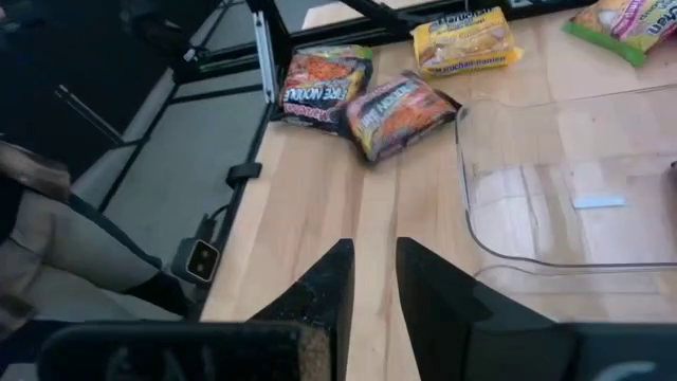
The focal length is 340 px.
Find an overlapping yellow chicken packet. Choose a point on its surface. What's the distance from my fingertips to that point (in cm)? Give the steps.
Where the fingertips would meet: pixel (373, 251), depth ≈ 10.9 cm
Overlapping yellow chicken packet: pixel (463, 42), depth ≈ 49.6 cm
Ahead = object depth − fingertip depth = 49.6 − 10.9 = 38.7 cm
Right of the fingertips ≈ 17.0 cm
Down from the fingertips ≈ -23.8 cm
Distance = √(ahead² + right² + down²) = √(38.7² + 17.0² + (-23.8)²) = 48.5 cm
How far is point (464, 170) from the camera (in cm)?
41.5
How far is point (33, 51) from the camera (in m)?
1.86
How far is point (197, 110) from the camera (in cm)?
218.1
